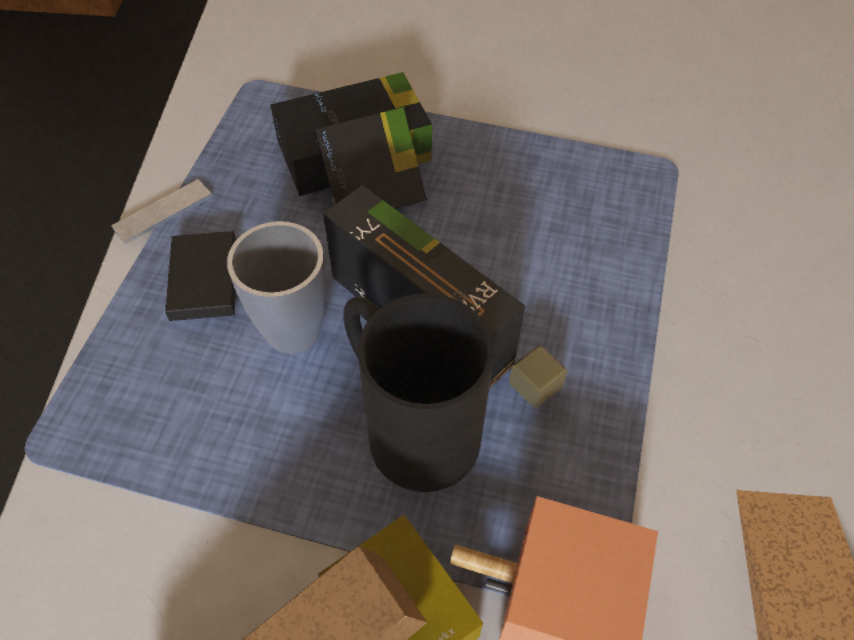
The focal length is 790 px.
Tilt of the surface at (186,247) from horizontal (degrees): 0
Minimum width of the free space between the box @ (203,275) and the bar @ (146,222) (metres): 0.025
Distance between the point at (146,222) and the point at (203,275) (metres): 0.078
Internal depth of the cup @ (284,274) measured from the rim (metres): 0.078
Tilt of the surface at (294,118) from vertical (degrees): 90
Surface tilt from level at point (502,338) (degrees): 90
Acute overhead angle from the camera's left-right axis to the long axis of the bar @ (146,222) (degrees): 40
